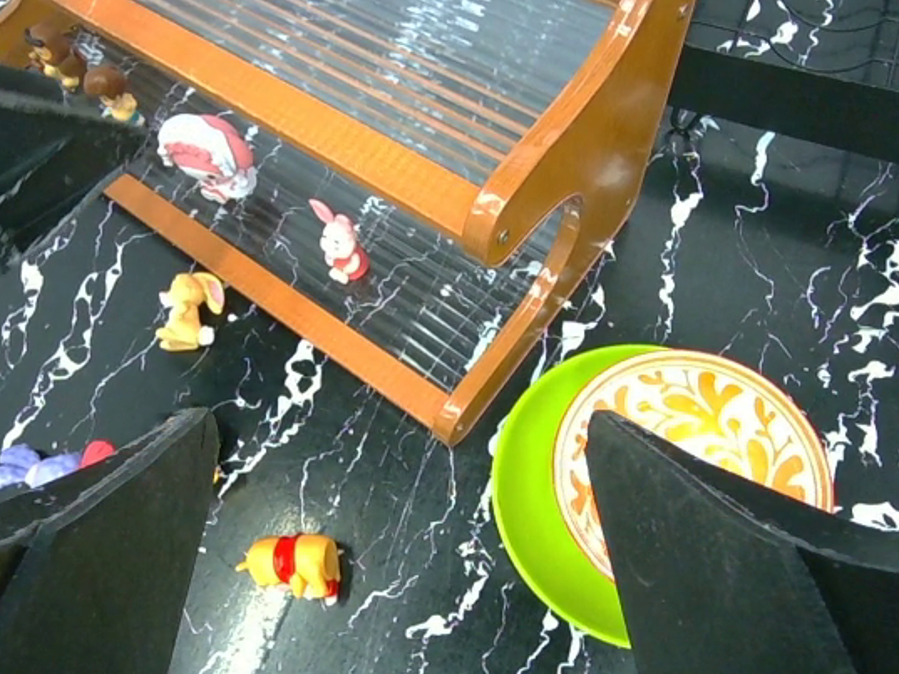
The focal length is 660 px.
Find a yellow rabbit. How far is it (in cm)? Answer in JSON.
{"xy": [190, 291], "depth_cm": 40.2}
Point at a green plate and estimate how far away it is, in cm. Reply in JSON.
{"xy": [546, 556], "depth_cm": 32.6}
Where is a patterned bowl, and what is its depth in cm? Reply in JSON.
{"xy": [695, 400], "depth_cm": 31.6}
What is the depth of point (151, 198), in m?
0.43
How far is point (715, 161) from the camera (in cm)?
41.0
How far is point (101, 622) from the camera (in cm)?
9.3
